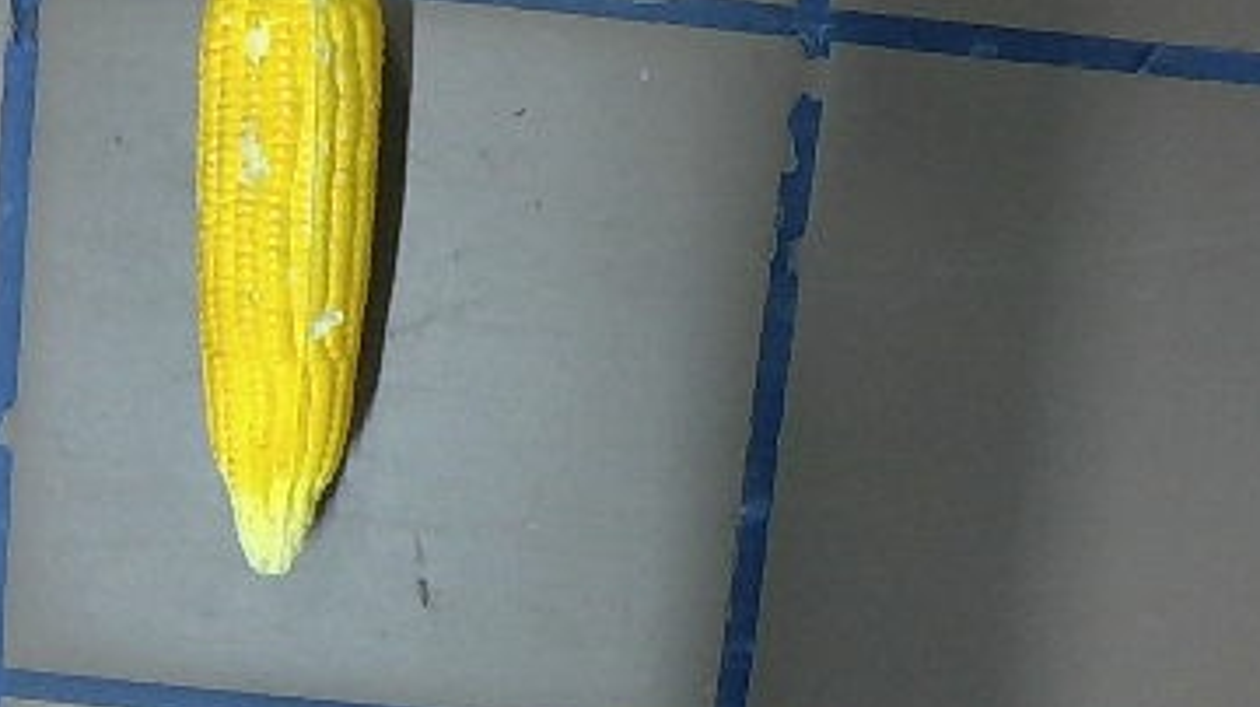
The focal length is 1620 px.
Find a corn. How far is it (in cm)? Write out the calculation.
Location: (295, 26)
Edges: (197, 266), (369, 266)
Size in pixels = 369 - 197 = 172 px
True size ≈ 4.9 cm
Depth = focal length * true size / size in pixels = 1620 * 4.9 / 172 = 46.2 cm
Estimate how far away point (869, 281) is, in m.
0.51
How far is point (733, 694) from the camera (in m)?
0.53
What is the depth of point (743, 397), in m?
0.51
